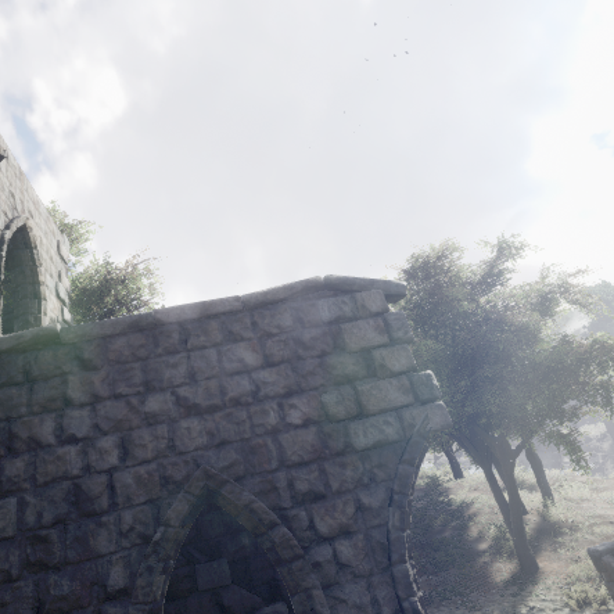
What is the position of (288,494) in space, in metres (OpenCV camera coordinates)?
(-0.25, 2.18, 5.43)

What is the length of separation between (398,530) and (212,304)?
11.7ft

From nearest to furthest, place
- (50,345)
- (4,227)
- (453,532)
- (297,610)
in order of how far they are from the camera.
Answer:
(297,610)
(50,345)
(4,227)
(453,532)

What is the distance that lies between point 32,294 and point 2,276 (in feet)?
6.19

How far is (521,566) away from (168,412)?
14.0m

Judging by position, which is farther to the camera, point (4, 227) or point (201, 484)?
point (4, 227)

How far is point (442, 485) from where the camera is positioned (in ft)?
85.8

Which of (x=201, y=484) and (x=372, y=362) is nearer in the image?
(x=201, y=484)

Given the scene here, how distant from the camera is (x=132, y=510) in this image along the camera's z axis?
506cm

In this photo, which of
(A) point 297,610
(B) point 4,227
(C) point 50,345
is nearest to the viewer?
(A) point 297,610

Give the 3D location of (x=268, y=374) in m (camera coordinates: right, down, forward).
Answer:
(-0.54, 0.88, 5.93)

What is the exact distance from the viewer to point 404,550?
5400 millimetres

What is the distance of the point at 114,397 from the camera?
5.47 meters

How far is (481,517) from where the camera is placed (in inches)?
746

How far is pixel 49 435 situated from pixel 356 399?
3820 millimetres

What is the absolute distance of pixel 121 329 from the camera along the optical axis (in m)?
5.78

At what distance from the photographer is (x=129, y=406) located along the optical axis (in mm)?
5462

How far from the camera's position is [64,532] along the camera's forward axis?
4.85 meters

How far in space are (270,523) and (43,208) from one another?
28.2 feet

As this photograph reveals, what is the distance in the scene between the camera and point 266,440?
5.62 metres

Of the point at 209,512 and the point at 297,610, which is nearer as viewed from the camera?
the point at 297,610

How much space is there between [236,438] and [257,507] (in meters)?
0.79

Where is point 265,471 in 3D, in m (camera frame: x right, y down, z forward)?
(-0.53, 1.96, 5.48)
